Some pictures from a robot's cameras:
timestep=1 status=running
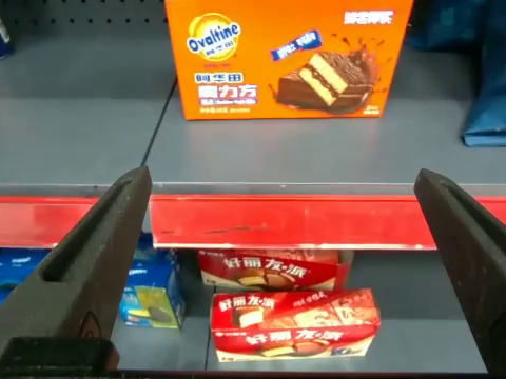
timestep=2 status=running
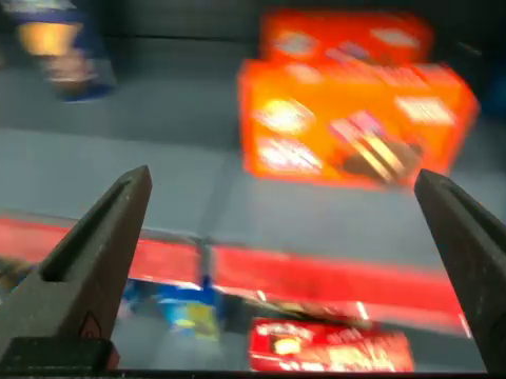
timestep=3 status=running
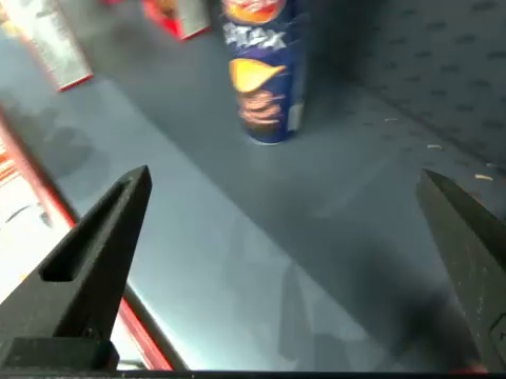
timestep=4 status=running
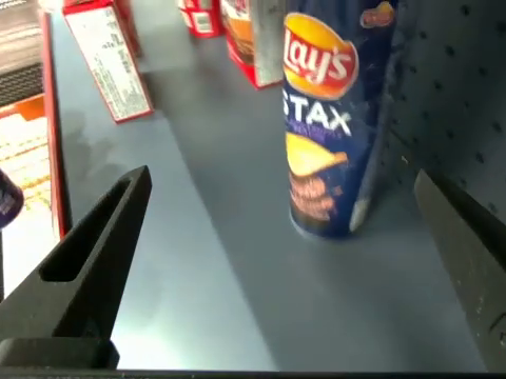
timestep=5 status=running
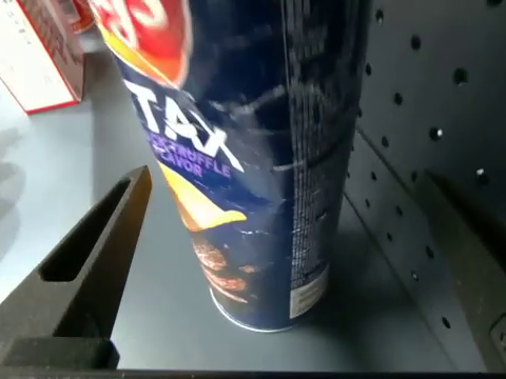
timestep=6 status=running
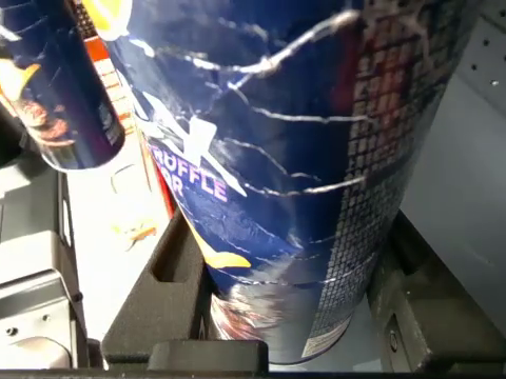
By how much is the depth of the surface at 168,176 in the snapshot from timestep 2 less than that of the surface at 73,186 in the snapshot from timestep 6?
127 mm

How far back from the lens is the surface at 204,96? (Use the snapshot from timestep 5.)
76 mm

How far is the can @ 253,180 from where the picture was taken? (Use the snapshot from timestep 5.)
95 mm

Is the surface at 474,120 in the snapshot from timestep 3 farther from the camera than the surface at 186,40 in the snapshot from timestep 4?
No

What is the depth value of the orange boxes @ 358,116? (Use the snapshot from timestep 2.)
289 mm

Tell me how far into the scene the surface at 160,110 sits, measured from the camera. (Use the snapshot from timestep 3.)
431 mm

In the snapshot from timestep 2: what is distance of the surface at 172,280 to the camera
323 mm

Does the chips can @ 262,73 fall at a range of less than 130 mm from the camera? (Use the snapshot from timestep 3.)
No

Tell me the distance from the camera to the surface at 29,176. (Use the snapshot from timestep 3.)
384 mm

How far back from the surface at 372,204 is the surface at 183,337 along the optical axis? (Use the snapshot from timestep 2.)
360 mm

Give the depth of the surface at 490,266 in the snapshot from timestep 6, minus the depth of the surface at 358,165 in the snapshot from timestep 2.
-79 mm

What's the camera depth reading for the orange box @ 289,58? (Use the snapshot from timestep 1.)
275 mm

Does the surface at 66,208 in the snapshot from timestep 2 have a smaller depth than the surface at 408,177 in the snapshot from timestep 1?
No

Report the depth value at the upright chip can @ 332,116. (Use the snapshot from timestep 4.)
202 mm

